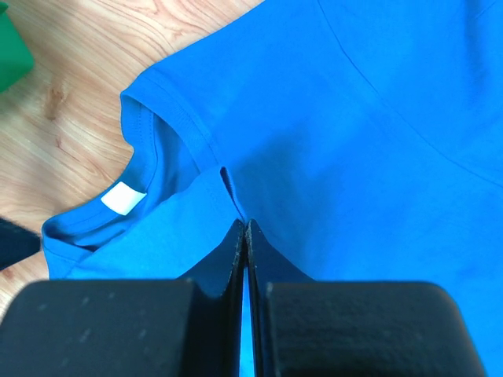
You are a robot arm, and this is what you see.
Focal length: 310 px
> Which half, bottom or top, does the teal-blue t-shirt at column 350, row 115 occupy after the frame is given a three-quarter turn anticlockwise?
bottom
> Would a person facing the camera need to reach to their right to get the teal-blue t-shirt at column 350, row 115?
no
